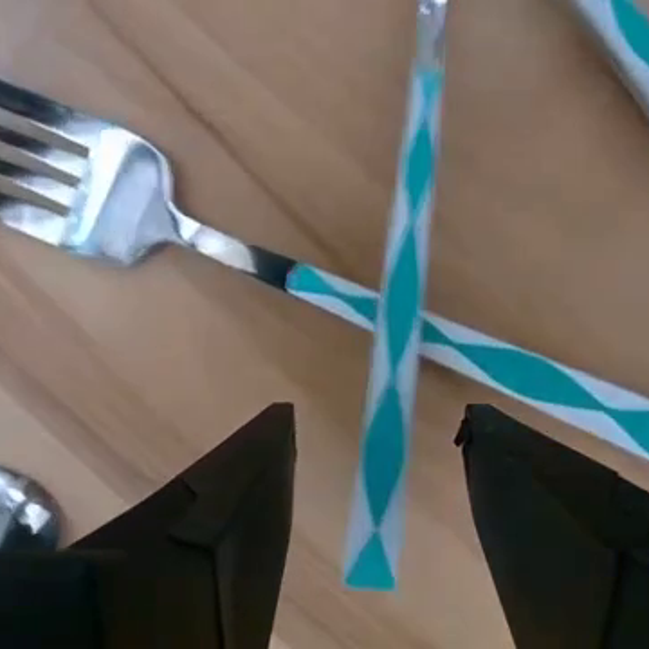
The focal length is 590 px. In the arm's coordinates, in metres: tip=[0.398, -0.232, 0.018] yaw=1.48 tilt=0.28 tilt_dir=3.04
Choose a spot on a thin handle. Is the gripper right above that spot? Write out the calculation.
Thin handle: pixel (388, 386)
Going straight down, the gripper lands at: (386, 426)
Offset right in the image ≈ 0.000 m
Offset up in the image ≈ 0.008 m
Image right, in the arm's axes = (cos(yaw), sin(yaw)) = (cos(1.48), sin(1.48)) = (0.091, 0.996)
Image up, in the arm's axes = (-sin(yaw), cos(yaw)) = (-0.996, 0.091)
Move = offset right * image right + offset up * image up = 0.000 * (0.091, 0.996) + 0.008 * (-0.996, 0.091) = (-0.008, 0.001) m
New position = tip + move = (0.398, -0.232) + (-0.008, 0.001) = (0.390, -0.231) m
Length of the move = sqrt((-0.008)^2 + 0.001^2) = 0.008 m
Lined up (within 0.02 m)? 0.008 < 0.02, so yes
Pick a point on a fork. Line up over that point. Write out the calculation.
Fork: pixel (98, 181)
Going straight down, the gripper lands at: (386, 426)
Offset right in the image ≈ -0.057 m
Offset up in the image ≈ 0.048 m
Image right, in the arm's axes = (cos(yaw), sin(yaw)) = (cos(1.48), sin(1.48)) = (0.091, 0.996)
Image up, in the arm's axes = (-sin(yaw), cos(yaw)) = (-0.996, 0.091)
Move = offset right * image right + offset up * image up = -0.057 * (0.091, 0.996) + 0.048 * (-0.996, 0.091) = (-0.053, -0.052) m
New position = tip + move = (0.398, -0.232) + (-0.053, -0.052) = (0.345, -0.284) m
Length of the move = sqrt((-0.053)^2 + (-0.052)^2) = 0.074 m
Already lined up (within 0.02 m)? 0.074 >= 0.02, so no
